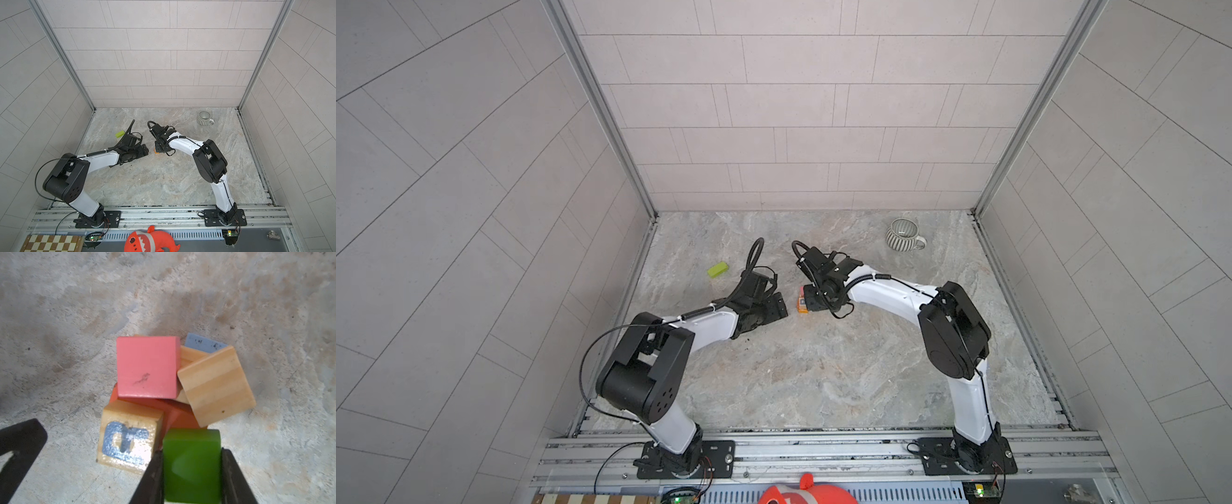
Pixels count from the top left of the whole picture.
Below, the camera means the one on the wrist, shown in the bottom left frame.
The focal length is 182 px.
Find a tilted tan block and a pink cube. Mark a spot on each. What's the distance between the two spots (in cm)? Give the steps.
Tilted tan block: at (216, 385), depth ~ 8.9 cm
Pink cube: at (147, 366), depth ~ 9.1 cm
Offset across the image ~ 3.5 cm
Depth offset = 9.1 - 8.9 = 0.2 cm
Straight-line distance = sqrt(offset across the image**2 + depth offset**2) = sqrt(3.5**2 + 0.2**2) = 3.5 cm
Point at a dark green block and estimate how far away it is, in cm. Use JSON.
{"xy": [192, 471], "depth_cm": 8.4}
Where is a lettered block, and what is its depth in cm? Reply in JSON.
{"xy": [128, 439], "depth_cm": 9.5}
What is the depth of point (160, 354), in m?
0.09
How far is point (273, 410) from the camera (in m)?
0.13
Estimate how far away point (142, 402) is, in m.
0.10
